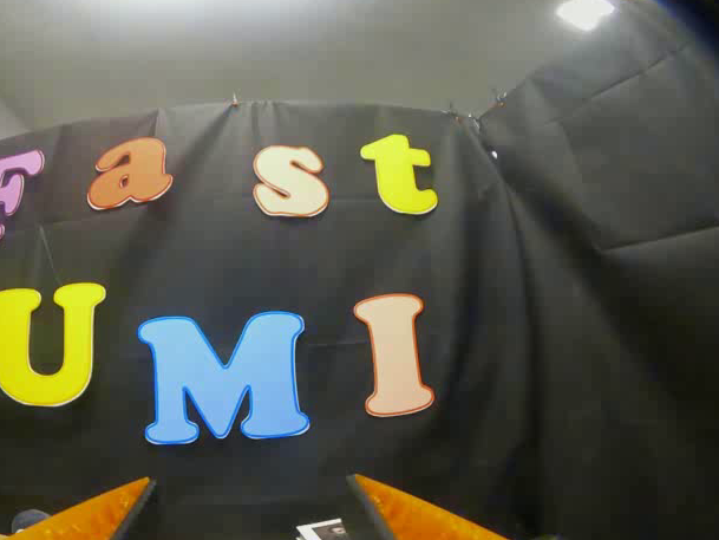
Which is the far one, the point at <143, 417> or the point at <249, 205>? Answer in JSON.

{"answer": "point at <249, 205>"}

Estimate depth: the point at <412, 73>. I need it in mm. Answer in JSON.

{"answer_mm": 2351}

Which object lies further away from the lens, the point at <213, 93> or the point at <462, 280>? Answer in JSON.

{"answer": "point at <213, 93>"}

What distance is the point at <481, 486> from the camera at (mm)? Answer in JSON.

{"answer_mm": 755}

